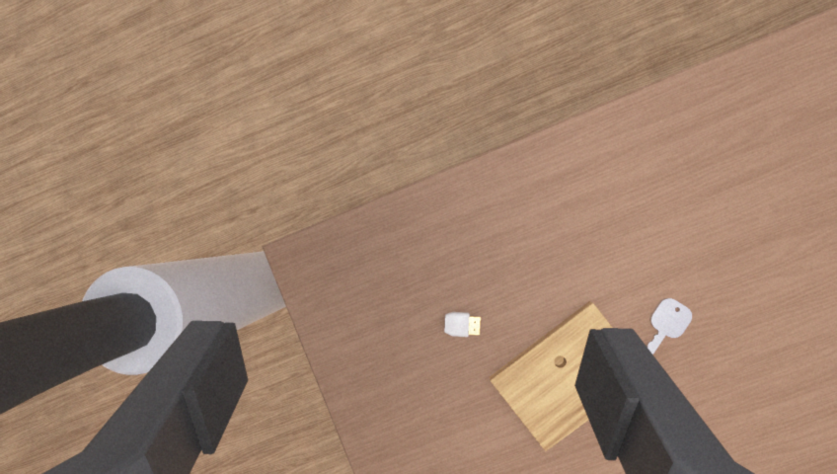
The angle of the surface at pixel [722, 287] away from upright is 90 deg.
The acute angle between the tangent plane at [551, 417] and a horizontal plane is 0 deg.
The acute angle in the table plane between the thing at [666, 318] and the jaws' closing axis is 59 deg.
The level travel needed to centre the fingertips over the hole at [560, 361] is 13 centimetres.
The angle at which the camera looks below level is 86 deg.
